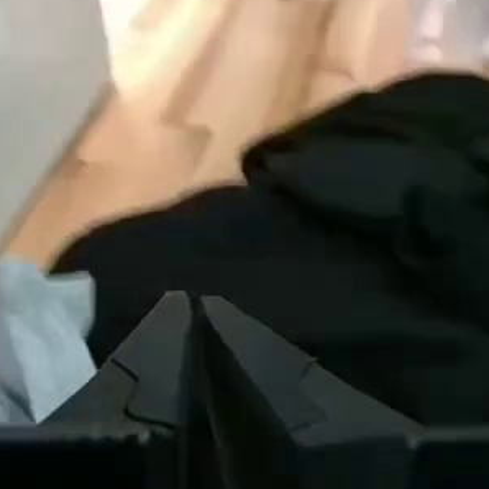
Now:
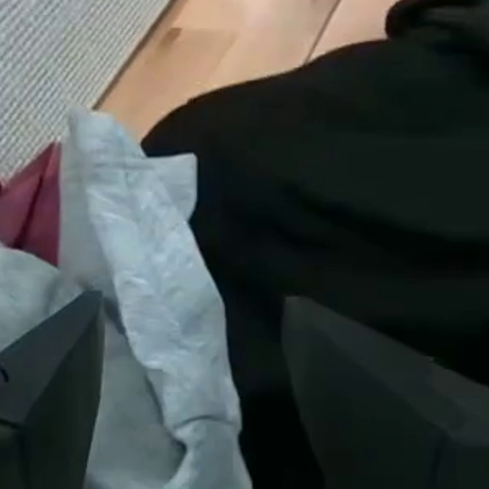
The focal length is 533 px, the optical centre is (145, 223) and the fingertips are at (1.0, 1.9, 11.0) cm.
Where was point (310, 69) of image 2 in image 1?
[180, 202]
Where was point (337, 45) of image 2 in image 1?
[205, 179]
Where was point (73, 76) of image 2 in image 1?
out of view
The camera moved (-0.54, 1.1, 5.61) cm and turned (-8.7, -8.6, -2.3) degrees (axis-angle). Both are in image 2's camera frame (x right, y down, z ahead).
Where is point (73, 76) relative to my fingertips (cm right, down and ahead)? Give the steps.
Same point in image 1: out of view, so can't triangulate
Depth by eye ~ 25.5 cm
Right of the camera = (x - centre x) * depth / focal length = (73 - 145) * 25.5 / 533 = -3.4 cm
Down from the camera = (y - centre y) * depth / focal length = (76 - 223) * 25.5 / 533 = -7.0 cm
Offset = (right, down, depth) - fingertips = (-3.4, -7.0, 25.5) - (1.0, 1.9, 11.0) = (-4.4, -8.9, 14.5) cm
Would the fingertips close on that exact spot? no
